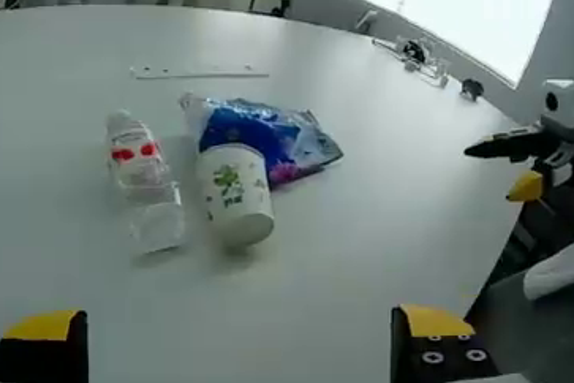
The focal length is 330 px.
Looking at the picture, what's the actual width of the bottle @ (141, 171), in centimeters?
5.1 centimeters, roughly.
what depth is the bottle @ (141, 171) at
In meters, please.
Around 0.282 meters.
